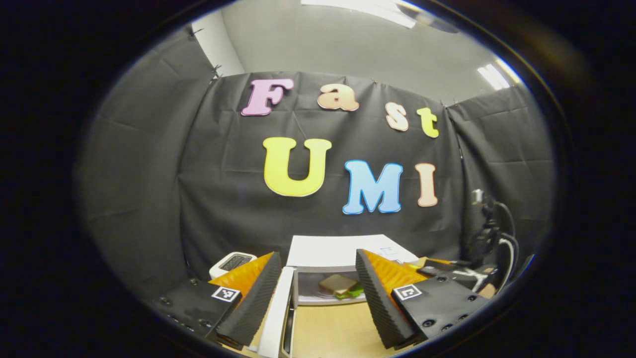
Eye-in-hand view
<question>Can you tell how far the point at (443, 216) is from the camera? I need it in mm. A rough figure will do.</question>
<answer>About 847 mm</answer>
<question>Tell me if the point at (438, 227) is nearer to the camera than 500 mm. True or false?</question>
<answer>False</answer>
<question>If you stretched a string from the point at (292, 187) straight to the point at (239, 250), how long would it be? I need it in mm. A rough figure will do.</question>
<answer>About 487 mm</answer>
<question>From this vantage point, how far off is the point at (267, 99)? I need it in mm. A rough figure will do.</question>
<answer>About 874 mm</answer>
